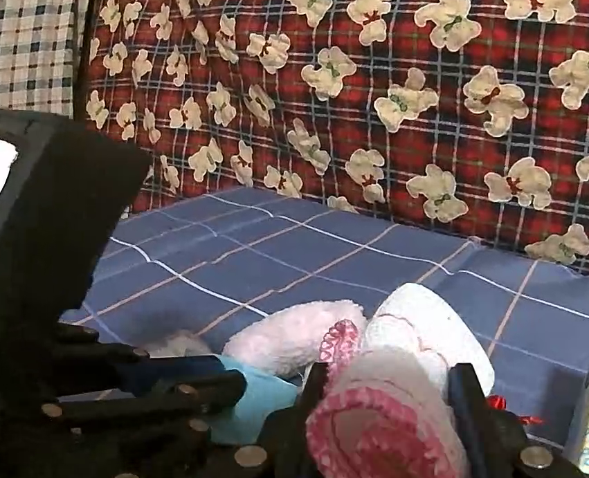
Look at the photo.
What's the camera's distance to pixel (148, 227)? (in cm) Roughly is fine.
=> 49 centimeters
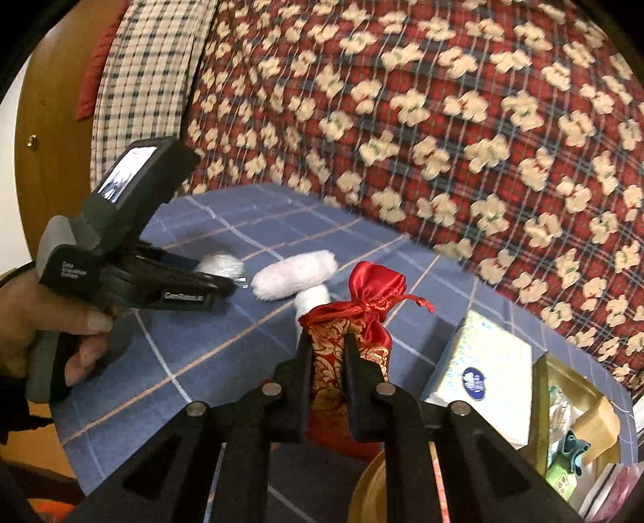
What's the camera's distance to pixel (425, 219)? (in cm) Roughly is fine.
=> 43 centimeters
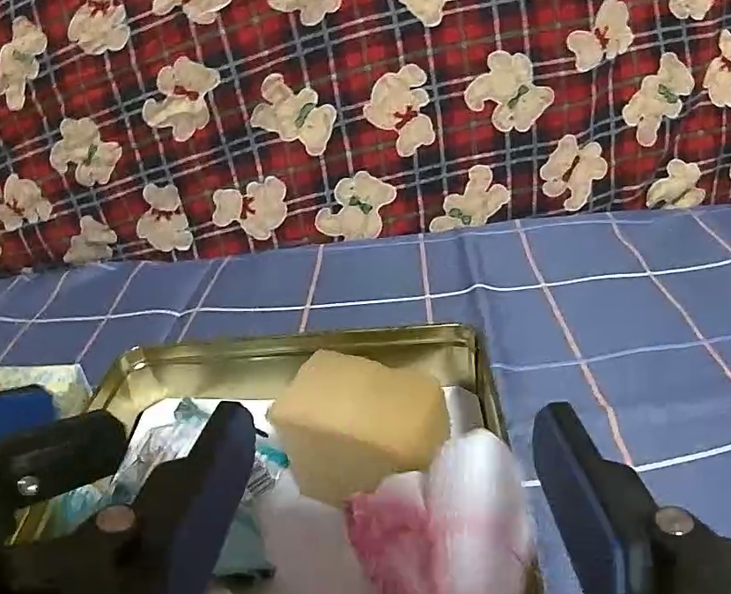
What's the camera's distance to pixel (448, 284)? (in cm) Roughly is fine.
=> 41 centimeters
